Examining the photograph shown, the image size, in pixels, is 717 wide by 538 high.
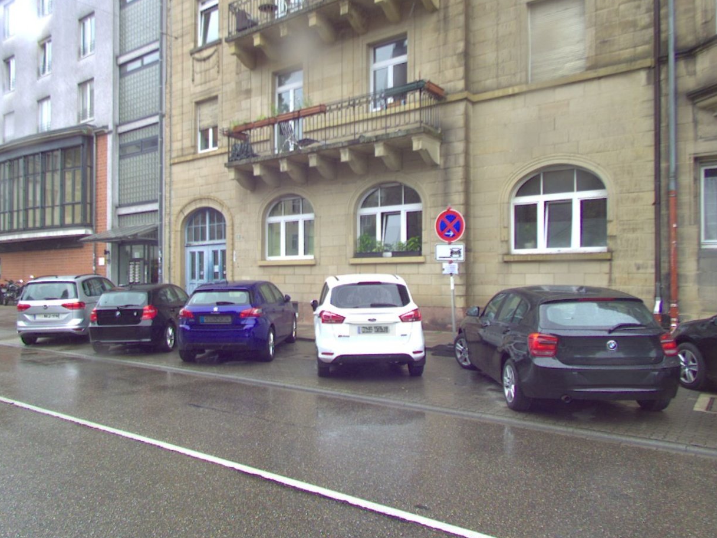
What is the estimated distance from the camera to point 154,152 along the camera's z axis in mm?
21692

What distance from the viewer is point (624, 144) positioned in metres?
12.8

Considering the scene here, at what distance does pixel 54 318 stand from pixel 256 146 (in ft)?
25.7

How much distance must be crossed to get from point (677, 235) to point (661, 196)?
2.73ft

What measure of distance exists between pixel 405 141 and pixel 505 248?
10.9 feet

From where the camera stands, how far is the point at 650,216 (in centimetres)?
1250

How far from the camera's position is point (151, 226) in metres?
21.5

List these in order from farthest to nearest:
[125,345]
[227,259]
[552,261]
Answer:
[227,259] > [552,261] > [125,345]

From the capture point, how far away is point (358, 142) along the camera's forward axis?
14500mm

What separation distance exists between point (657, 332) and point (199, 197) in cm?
1577

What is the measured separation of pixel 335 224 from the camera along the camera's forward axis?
1602 cm

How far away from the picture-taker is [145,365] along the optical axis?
10708 mm

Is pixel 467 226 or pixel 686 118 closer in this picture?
pixel 467 226

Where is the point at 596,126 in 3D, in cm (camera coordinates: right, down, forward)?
(485, -287, 1304)

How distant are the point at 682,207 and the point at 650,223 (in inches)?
22.7

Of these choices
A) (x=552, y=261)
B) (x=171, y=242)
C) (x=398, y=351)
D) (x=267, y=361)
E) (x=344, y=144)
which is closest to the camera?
(x=398, y=351)

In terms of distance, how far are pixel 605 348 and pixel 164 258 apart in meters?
17.0

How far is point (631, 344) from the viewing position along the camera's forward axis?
6687mm

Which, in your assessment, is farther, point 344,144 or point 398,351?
point 344,144

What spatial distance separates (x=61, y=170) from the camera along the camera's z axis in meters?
23.4

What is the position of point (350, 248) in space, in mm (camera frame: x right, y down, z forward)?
(-242, -550, 15803)

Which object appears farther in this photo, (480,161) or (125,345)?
(480,161)

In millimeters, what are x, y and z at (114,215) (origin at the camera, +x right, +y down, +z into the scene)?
(-9829, -2135, 22625)
